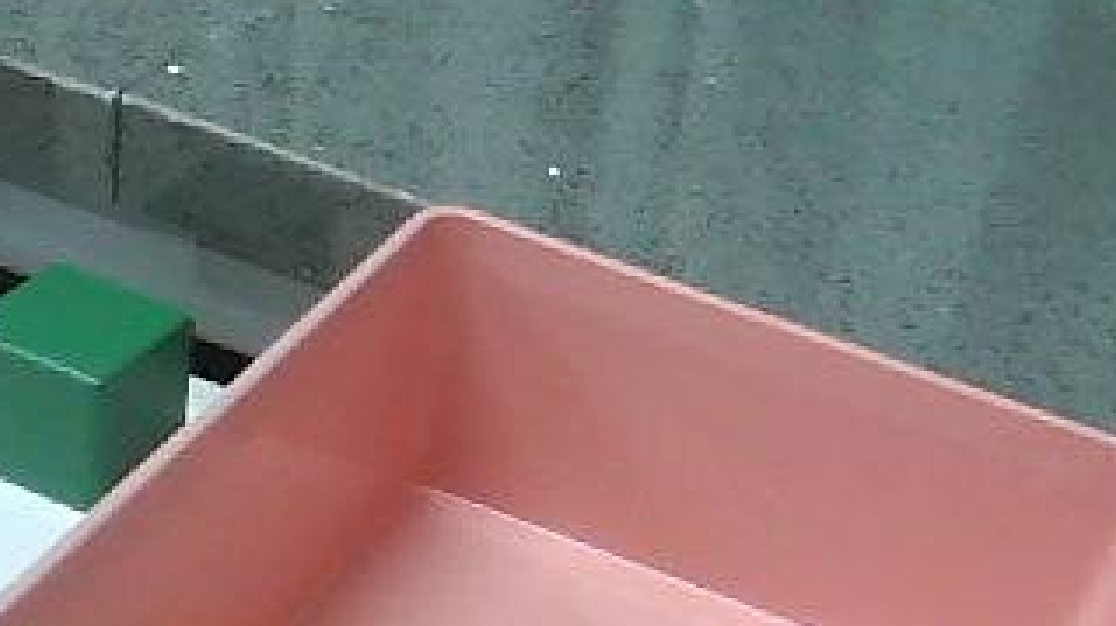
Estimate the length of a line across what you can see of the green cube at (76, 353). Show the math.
True size ≈ 6.6 cm
Opposite edges: (25, 483), (105, 282)
Apparent size = √((105 − 25)² + (483 − 282)²) = 216 px
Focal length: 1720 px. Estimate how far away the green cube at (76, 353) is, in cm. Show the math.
Depth = focal length × true size / apparent size = 1720 × 6.6 / 216 = 52.6 cm
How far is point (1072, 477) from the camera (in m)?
0.499
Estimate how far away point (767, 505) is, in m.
0.532
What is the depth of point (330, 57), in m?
0.601
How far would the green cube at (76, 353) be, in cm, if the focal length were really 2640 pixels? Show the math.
Depth = focal length × true size / apparent size = 2640 × 6.6 / 216 = 80.7 cm
